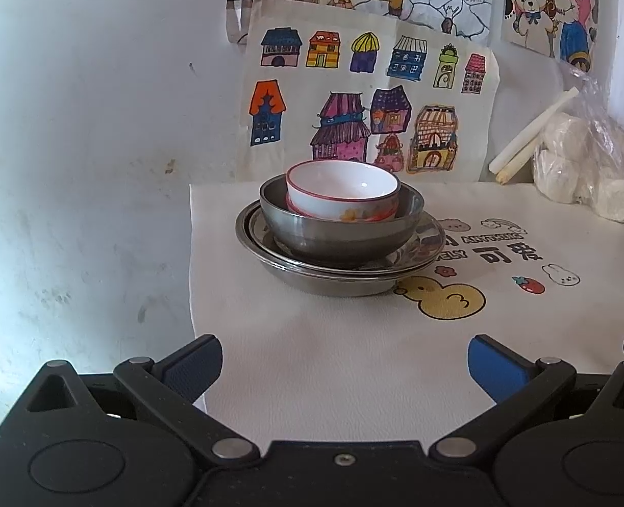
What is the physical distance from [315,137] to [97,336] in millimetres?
434

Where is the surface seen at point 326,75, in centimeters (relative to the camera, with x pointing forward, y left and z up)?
(43.2, -1.5, 21.8)

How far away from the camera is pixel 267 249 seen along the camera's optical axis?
262 millimetres

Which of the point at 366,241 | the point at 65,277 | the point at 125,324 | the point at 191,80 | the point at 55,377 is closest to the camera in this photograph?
the point at 55,377

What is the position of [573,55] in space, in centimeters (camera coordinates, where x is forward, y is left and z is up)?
(50.1, -46.4, 36.0)

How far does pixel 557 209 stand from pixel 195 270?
51.3 centimetres

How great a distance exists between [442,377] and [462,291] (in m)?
0.10

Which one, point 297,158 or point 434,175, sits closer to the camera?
point 297,158

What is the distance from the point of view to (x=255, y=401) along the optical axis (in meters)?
0.18

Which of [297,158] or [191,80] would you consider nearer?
[191,80]

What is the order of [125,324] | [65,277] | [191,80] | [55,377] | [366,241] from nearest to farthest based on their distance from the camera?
[55,377], [366,241], [191,80], [65,277], [125,324]

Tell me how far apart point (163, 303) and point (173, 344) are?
7.9 cm

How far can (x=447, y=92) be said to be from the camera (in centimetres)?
48.4

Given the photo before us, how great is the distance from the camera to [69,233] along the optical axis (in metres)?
0.43

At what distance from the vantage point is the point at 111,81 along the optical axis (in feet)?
1.20

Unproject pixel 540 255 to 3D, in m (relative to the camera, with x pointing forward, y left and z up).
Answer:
(0.351, -0.239, -0.003)

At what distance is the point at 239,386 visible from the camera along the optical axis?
0.19m

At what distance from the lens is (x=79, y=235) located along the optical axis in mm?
437

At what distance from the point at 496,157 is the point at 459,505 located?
0.61 meters

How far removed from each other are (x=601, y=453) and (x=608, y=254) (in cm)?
44.3

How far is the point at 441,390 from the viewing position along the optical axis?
193 millimetres

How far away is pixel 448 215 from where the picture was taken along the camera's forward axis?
43.2cm

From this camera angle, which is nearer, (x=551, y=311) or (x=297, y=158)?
(x=551, y=311)
